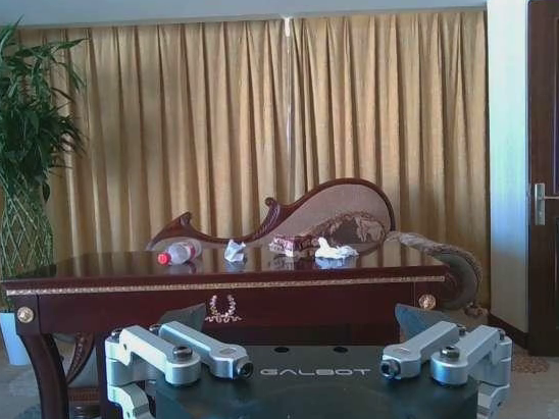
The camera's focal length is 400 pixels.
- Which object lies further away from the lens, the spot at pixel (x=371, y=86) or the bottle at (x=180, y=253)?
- the spot at pixel (x=371, y=86)
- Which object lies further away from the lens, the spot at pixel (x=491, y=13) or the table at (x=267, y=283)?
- the spot at pixel (x=491, y=13)
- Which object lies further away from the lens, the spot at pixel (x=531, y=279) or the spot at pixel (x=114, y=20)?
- the spot at pixel (x=114, y=20)
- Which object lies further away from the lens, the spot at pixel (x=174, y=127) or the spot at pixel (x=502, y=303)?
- the spot at pixel (x=174, y=127)
